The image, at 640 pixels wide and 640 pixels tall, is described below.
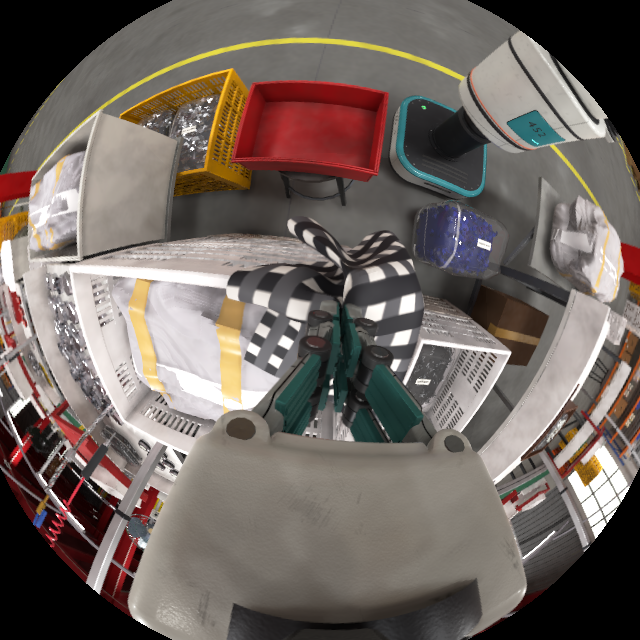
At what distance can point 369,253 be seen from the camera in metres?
0.25

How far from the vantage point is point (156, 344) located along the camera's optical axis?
33.1cm

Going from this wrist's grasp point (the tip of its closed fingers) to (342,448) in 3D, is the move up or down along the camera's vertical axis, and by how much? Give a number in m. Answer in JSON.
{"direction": "down", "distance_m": 0.019}

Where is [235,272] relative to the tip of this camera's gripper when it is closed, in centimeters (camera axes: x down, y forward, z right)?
(-6.1, 4.2, -9.2)

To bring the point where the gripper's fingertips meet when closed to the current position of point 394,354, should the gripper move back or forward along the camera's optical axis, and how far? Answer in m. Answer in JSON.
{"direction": "forward", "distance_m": 0.051}

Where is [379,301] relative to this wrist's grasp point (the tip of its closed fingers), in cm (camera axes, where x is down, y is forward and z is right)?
(-3.0, 1.4, 3.5)

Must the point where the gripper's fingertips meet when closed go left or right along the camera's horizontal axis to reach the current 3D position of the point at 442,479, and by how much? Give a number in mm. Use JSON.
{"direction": "right", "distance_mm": 19}

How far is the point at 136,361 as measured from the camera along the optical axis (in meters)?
0.33

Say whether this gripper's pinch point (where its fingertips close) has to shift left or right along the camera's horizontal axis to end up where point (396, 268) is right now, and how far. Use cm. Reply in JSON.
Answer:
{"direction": "right", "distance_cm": 5.4}

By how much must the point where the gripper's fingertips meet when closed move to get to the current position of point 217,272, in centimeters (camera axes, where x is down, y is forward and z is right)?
(-6.4, 5.0, -11.6)

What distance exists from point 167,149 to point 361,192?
0.84m

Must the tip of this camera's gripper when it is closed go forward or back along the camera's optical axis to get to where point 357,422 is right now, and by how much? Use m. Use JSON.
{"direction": "back", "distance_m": 0.049}

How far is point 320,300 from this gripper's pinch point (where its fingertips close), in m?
0.04

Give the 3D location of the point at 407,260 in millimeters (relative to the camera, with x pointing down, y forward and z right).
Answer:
(-59, 193, 87)

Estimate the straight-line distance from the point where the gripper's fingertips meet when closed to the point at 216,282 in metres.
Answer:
0.13

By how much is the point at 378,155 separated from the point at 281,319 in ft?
1.40

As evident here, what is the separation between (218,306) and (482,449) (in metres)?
1.04

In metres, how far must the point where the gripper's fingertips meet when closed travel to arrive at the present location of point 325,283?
0.07

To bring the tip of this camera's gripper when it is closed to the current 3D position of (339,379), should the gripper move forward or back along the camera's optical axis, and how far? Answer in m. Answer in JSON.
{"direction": "back", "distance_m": 0.027}

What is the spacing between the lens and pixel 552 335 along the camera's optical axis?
110.4 centimetres
